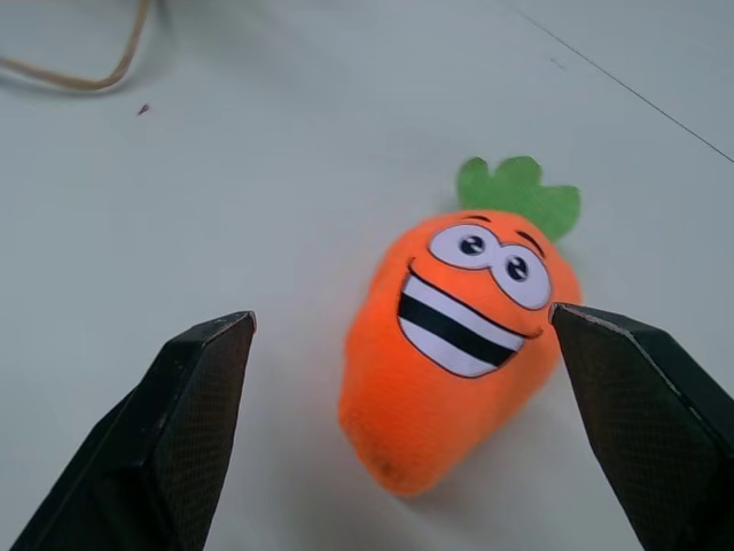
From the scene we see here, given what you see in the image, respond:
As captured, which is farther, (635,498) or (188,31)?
(188,31)

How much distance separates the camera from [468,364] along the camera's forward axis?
119 mm

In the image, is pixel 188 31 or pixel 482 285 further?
pixel 188 31

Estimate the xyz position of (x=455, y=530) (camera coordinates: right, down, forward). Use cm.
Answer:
(2.4, 6.6, 11.6)

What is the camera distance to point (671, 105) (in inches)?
10.60

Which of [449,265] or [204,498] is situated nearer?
[204,498]

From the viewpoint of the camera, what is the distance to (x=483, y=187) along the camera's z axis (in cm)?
17.5

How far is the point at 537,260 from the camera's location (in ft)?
0.456

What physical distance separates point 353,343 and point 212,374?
0.176ft

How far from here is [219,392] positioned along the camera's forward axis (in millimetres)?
82

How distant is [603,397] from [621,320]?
0.048ft

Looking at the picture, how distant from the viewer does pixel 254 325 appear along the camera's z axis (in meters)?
0.104

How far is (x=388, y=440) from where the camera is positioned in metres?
0.111

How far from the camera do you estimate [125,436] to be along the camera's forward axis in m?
0.060

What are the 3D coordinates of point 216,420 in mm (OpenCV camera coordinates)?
(-26, 25, 79)

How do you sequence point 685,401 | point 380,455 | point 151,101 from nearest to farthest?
point 685,401
point 380,455
point 151,101

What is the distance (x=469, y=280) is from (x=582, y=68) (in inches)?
8.45

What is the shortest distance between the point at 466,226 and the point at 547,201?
0.055 metres

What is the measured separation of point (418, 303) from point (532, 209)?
79 mm

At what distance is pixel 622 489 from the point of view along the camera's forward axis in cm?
7.6

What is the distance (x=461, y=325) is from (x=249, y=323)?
0.183 ft

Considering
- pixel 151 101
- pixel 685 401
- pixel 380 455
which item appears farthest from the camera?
pixel 151 101

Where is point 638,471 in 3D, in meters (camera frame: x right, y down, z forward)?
(0.044, 0.031, 0.071)
